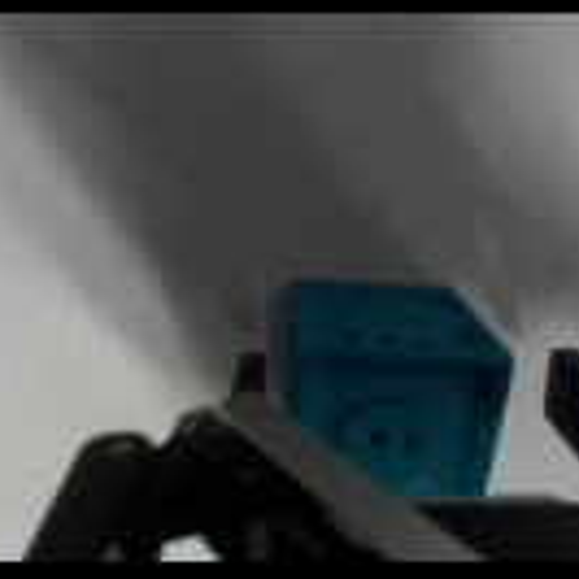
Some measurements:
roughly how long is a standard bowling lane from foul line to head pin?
It's about 18.3 metres (60 feet).
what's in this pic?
A blurry wrist-camera view of a teal-blue cube with raised designs on its faces, sitting on a pale surface with dark gripper parts in front of it.
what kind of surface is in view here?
plain pale grey-white surface, with shadows
Which is at a greater distance from the camera, the blue cube at <385, 385> or the spot at <285, 250>?
The spot at <285, 250>
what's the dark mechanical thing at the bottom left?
part of the robot's gripper
